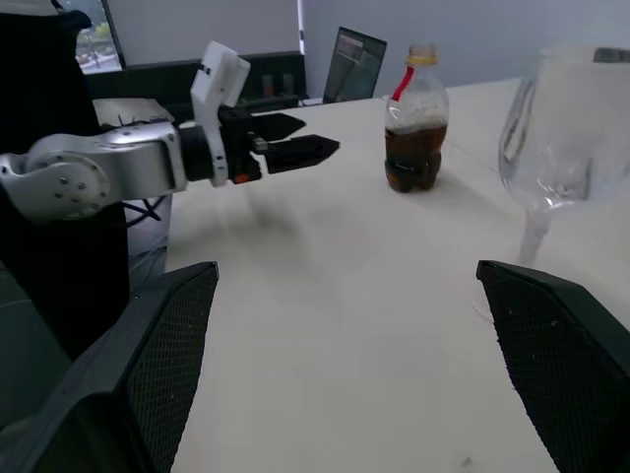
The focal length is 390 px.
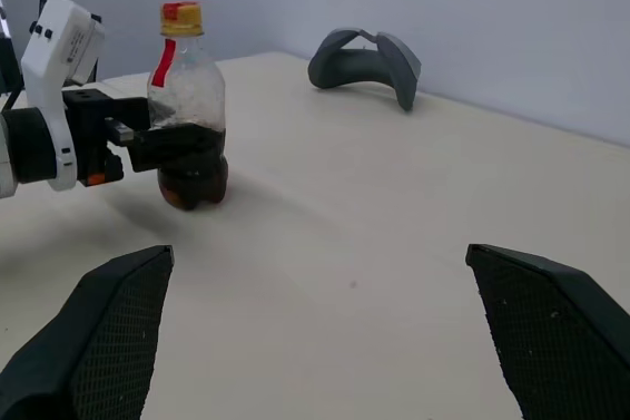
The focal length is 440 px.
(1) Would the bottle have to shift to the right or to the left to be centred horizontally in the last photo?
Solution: right
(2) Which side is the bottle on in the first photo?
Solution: right
